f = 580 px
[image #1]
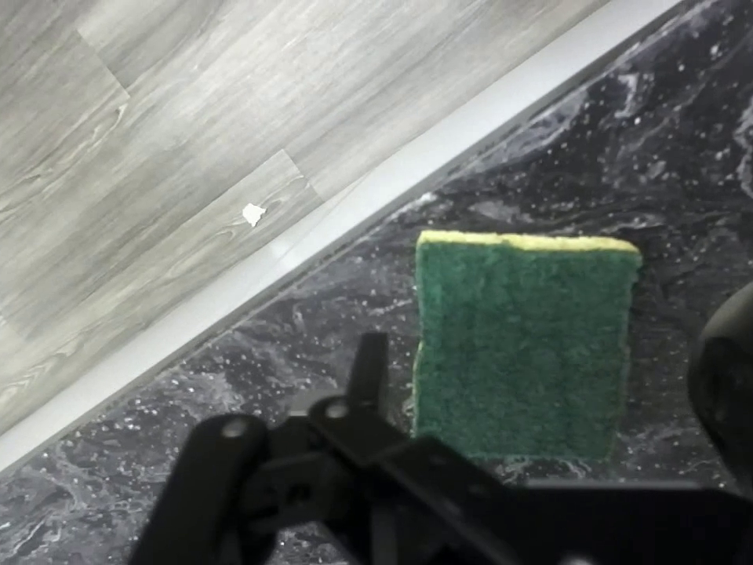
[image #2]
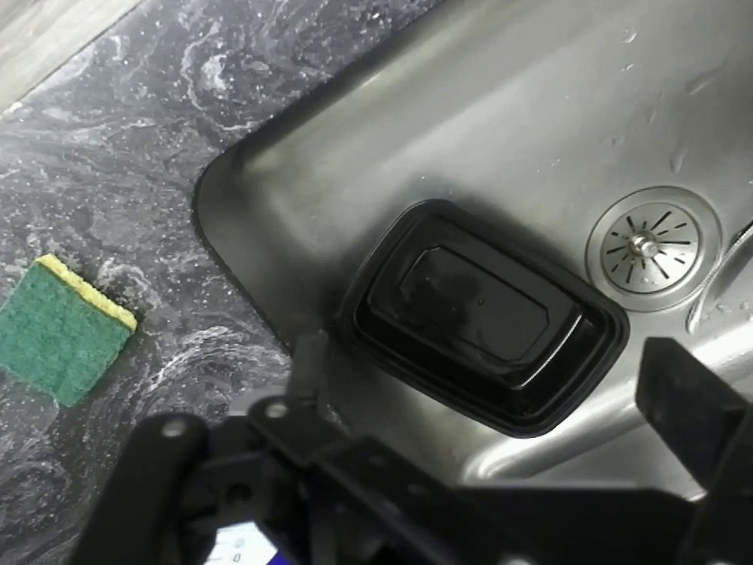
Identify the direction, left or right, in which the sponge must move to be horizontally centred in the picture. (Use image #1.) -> left
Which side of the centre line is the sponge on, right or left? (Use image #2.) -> left
